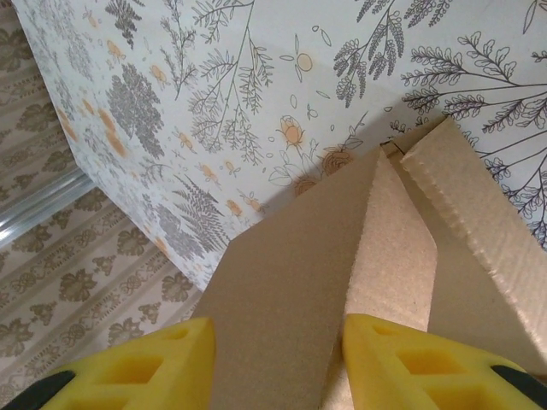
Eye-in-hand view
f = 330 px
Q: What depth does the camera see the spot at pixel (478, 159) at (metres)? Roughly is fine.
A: The spot at pixel (478, 159) sits about 0.14 metres away.
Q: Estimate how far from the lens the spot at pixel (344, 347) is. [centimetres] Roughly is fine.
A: The spot at pixel (344, 347) sits about 9 centimetres away.
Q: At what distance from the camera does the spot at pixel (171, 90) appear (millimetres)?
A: Close to 268 millimetres.
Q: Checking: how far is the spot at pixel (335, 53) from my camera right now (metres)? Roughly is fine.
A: Roughly 0.16 metres from the viewpoint.
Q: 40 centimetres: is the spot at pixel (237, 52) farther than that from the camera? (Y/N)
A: N
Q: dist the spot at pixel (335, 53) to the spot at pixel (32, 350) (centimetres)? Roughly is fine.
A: My estimate is 75 centimetres.
